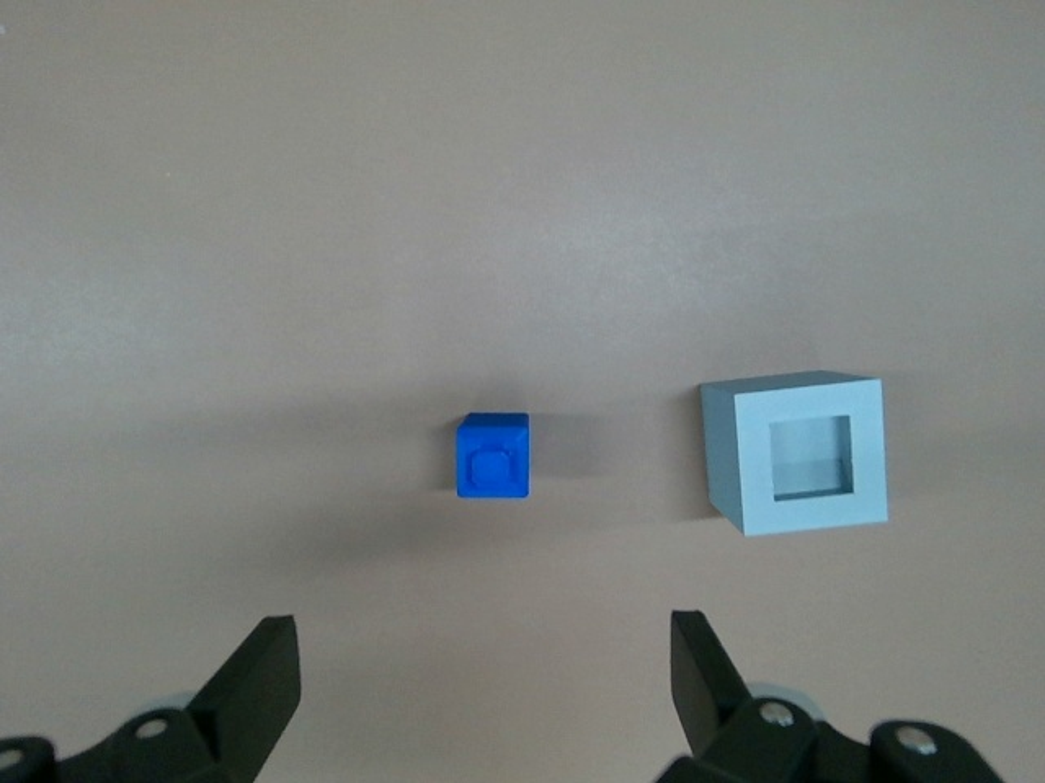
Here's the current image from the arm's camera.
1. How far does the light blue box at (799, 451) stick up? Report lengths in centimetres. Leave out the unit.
7.9
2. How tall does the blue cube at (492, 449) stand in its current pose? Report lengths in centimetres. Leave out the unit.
8.1
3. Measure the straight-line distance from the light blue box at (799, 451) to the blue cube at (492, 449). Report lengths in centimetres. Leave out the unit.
19.5
